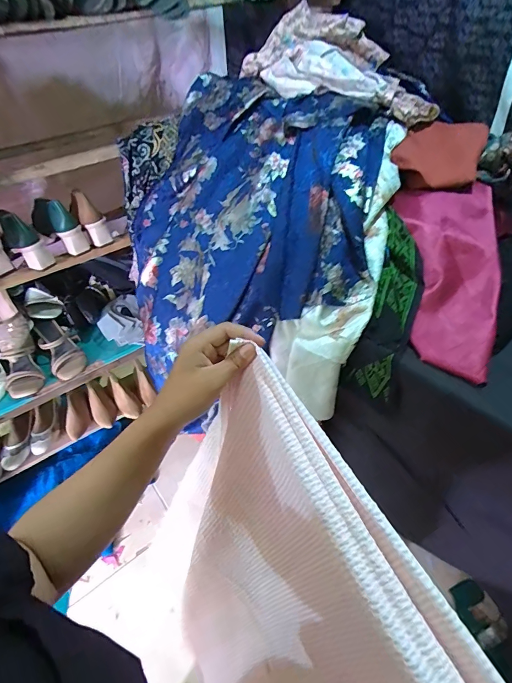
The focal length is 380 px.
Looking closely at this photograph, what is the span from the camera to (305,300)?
0.677m

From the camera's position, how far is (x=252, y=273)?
0.691 m

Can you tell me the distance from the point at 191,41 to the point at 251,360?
4.622 ft

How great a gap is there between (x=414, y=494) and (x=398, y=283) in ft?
1.613

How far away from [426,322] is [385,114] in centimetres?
45.4

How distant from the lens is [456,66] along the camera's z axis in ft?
3.115

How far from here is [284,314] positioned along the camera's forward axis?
2.281 feet

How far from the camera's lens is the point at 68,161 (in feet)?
2.829

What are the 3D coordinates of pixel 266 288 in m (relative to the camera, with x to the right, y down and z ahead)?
(0.019, -0.096, 0.689)

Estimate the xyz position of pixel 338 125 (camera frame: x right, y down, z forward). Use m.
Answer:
(0.154, -0.401, 0.703)

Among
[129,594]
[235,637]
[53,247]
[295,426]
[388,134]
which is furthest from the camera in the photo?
[129,594]

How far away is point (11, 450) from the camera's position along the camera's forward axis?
1.226 metres

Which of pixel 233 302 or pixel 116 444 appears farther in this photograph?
pixel 233 302

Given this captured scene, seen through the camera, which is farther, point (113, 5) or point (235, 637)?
point (113, 5)

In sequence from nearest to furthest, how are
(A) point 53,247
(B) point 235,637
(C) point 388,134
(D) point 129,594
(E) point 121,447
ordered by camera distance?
(E) point 121,447 → (B) point 235,637 → (C) point 388,134 → (A) point 53,247 → (D) point 129,594

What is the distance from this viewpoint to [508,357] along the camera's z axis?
0.688 metres

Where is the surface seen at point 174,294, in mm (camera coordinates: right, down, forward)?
(-165, -94, 768)

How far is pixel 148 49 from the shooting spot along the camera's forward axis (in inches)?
47.71

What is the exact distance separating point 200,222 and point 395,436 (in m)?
0.588

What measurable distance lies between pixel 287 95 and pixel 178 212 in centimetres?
33.5

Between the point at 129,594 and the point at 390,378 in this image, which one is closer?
the point at 390,378

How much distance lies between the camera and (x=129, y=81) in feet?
4.318

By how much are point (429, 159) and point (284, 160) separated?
298 millimetres
